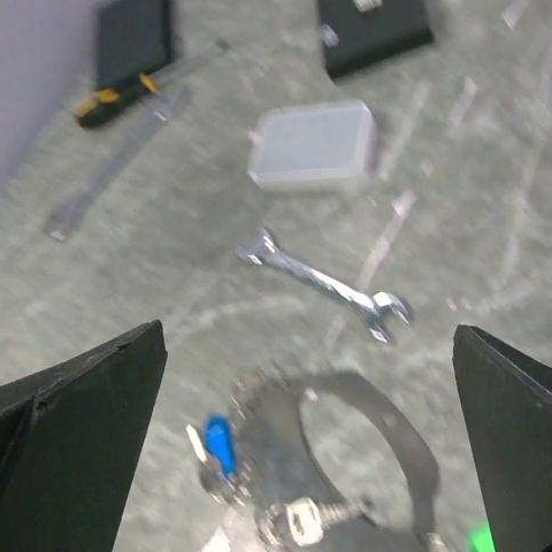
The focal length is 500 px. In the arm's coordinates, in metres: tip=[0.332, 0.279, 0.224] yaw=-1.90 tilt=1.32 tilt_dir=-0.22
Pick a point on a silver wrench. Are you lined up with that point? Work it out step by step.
Silver wrench: at (260, 253)
Where the gripper would land, going straight down: (445, 426)
Offset right in the image: about -0.144 m
Offset up in the image: about 0.150 m
Image right, in the arm's axes = (cos(yaw), sin(yaw)) = (cos(-1.90), sin(-1.90)) = (-0.323, -0.946)
Image up, in the arm's axes = (-sin(yaw), cos(yaw)) = (0.946, -0.323)
Move = offset right * image right + offset up * image up = -0.144 * (-0.323, -0.946) + 0.150 * (0.946, -0.323) = (0.188, 0.088) m
Target = tip + move = (0.332, 0.279) + (0.188, 0.088) = (0.520, 0.367) m
Distance to move = sqrt(0.188^2 + 0.088^2) = 0.208 m
Lined up (within 0.02 m)? 0.208 >= 0.02, so no
